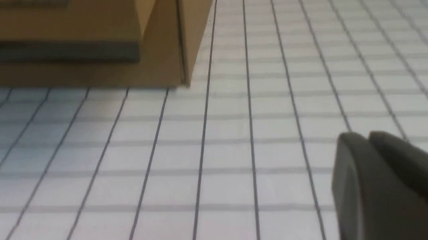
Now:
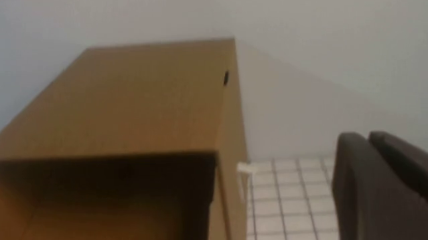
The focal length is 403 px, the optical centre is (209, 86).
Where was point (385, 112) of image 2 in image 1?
out of view
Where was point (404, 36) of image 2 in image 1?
out of view
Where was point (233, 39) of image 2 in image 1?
out of view
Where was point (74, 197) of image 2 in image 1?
out of view
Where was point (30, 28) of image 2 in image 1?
out of view
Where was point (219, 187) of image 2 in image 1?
out of view
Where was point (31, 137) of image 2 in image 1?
out of view
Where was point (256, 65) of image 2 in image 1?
out of view
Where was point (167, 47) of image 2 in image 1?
out of view
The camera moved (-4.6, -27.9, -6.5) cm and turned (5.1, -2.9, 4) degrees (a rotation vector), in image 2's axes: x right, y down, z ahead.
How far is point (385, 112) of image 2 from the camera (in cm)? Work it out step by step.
Same point in image 1: out of view, so can't triangulate
Depth by eye ~ 74.3 cm
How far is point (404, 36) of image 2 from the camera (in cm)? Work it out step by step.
Same point in image 1: out of view, so can't triangulate
Depth by eye ~ 66.8 cm
